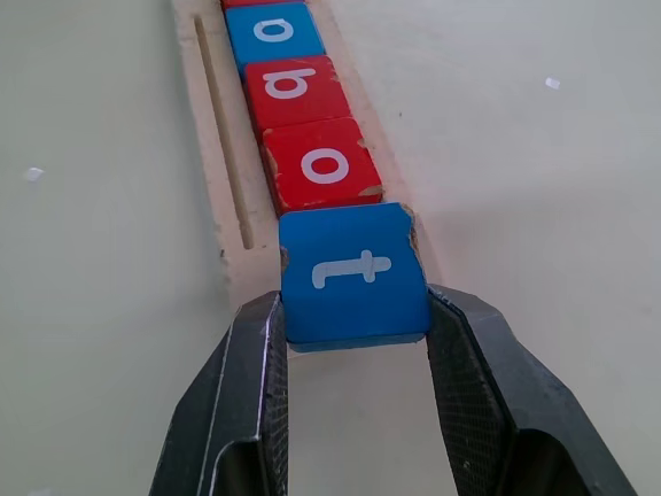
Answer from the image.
The camera's distance to the blue tile at column 352, row 284 comes out to 0.097 m.
The width of the blue tile at column 352, row 284 is 0.030 m.
